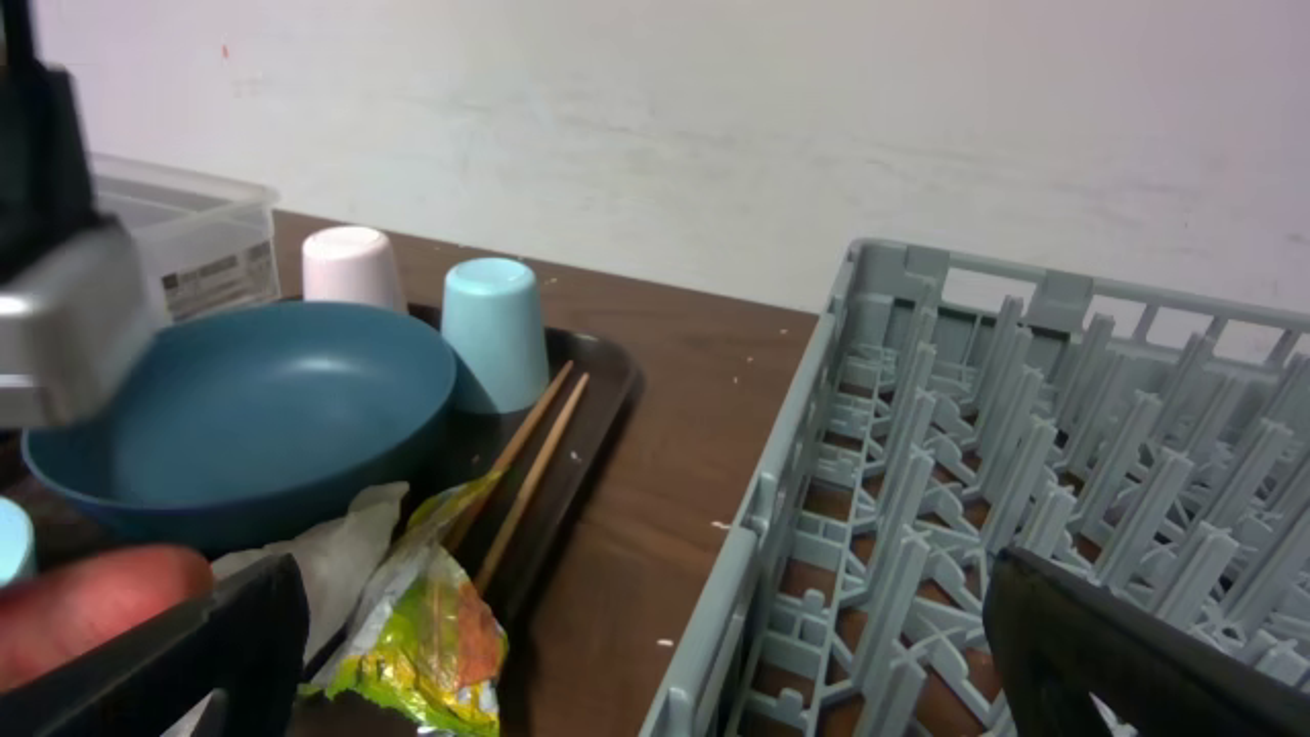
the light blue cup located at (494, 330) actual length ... 10.0 centimetres
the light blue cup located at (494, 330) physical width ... 5.8 centimetres
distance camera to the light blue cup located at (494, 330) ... 40.7 centimetres
